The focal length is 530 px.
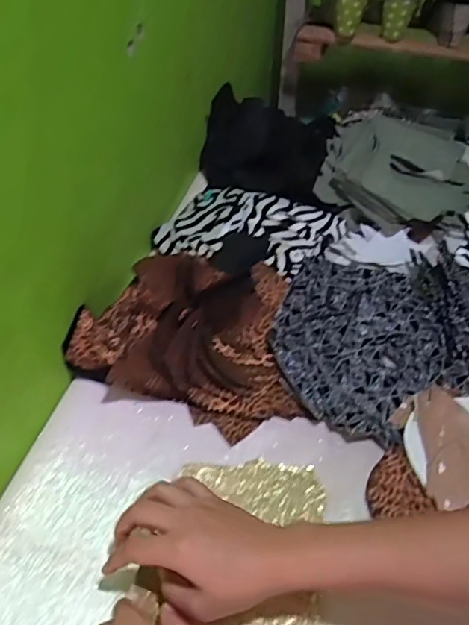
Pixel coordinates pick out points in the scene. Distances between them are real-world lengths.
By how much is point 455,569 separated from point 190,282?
32.4cm

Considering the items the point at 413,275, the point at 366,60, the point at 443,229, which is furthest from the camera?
the point at 366,60

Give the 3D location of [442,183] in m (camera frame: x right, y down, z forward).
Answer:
(0.299, -0.187, 0.763)

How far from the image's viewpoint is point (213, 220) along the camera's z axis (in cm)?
69.3

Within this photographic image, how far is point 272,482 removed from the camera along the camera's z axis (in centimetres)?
49.4

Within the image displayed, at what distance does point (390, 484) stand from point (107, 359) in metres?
0.288

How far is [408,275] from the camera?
2.194 ft

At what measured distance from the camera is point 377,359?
22.44 inches

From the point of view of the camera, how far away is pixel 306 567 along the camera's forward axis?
381 millimetres

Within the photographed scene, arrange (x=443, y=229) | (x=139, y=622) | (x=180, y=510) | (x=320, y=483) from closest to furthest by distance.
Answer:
(x=139, y=622), (x=180, y=510), (x=320, y=483), (x=443, y=229)

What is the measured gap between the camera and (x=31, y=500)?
0.476 metres

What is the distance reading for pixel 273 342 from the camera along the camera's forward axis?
1.899 ft

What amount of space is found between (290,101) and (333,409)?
2.701 ft

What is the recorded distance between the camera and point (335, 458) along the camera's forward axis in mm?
515

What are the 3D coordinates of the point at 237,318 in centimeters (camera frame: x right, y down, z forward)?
(0.3, 0.6, 58.3)

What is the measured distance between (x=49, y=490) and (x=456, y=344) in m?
0.435

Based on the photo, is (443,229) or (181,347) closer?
(181,347)

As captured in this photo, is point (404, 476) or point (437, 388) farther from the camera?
point (437, 388)

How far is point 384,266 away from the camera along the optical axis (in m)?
0.682

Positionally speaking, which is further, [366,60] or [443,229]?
[366,60]

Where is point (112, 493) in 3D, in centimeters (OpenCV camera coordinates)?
(-11.1, 16.3, 49.1)

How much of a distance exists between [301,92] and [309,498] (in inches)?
43.58

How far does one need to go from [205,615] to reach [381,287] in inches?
16.24
